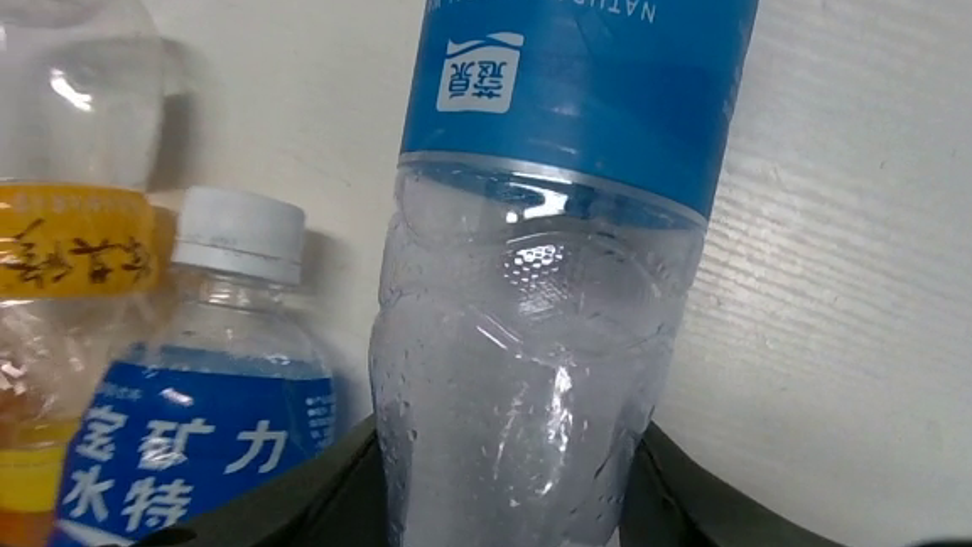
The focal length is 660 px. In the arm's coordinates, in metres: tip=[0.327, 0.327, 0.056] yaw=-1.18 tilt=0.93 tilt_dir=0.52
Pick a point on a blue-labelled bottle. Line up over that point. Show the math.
Blue-labelled bottle: at (579, 63)
Spot straight below the gripper: (512, 421)
Error right in the picture: about 0.020 m
Error up in the picture: about 0.059 m
Picture right, in the arm's axes = (cos(yaw), sin(yaw)) = (cos(-1.18), sin(-1.18)) = (0.381, -0.925)
Picture up, in the arm's axes = (-sin(yaw), cos(yaw)) = (0.925, 0.381)
Move = error right * picture right + error up * picture up = 0.020 * (0.381, -0.925) + 0.059 * (0.925, 0.381) = (0.062, 0.004) m
Target = tip + move = (0.327, 0.327) + (0.062, 0.004) = (0.389, 0.331) m
Distance to move = sqrt(0.062^2 + 0.004^2) = 0.062 m
Lined up before moving (within 0.02 m)? 0.062 >= 0.02, so no
